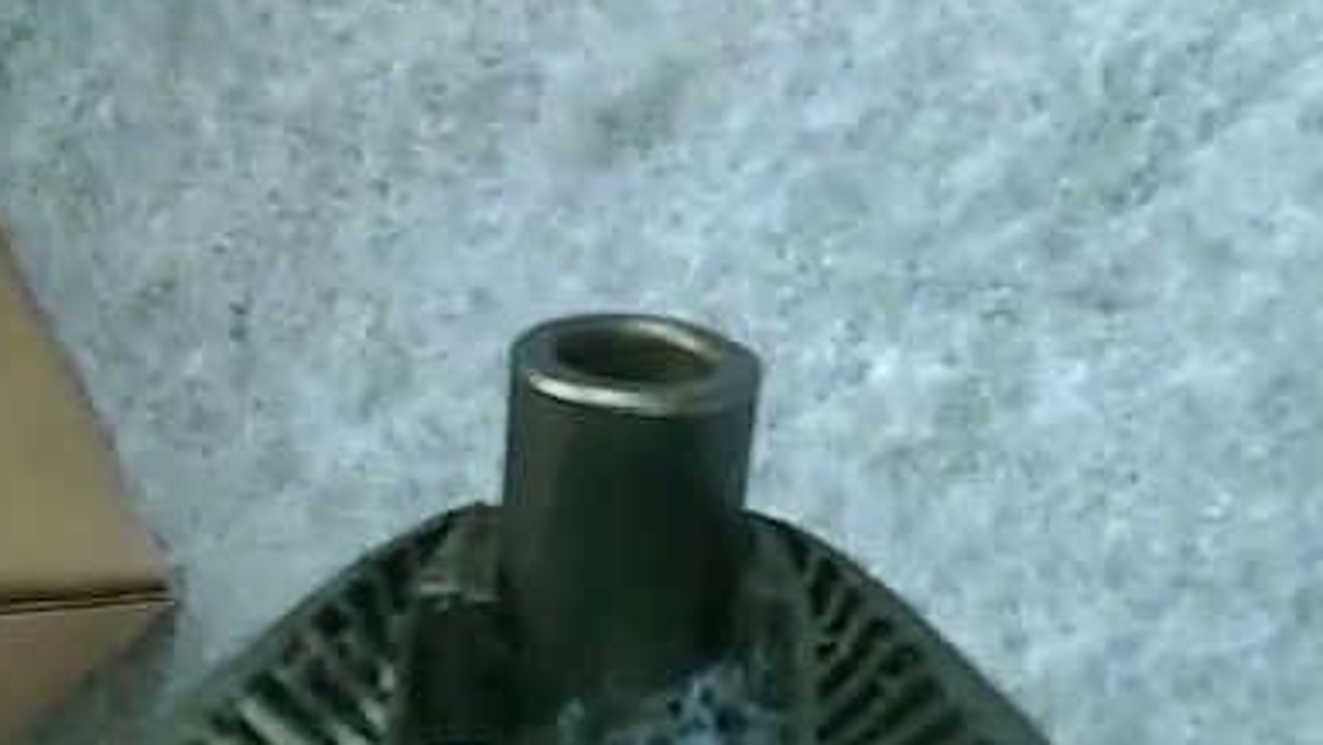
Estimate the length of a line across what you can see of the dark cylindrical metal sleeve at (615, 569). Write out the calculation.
Real span ≈ 1.7 cm
Opposite edges: (504, 564), (740, 575)
Span in pixels = √((740 − 504)² + (575 − 564)²) = 236 px
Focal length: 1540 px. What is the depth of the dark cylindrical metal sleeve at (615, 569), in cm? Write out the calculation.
Depth = focal length × real span / span in pixels = 1540 × 1.7 / 236 = 11.1 cm
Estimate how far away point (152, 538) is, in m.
0.186
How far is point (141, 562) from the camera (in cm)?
18.0
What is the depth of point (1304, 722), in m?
0.138
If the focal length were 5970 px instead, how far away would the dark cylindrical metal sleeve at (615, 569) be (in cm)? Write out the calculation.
Depth = focal length × real span / span in pixels = 5970 × 1.7 / 236 = 43.0 cm
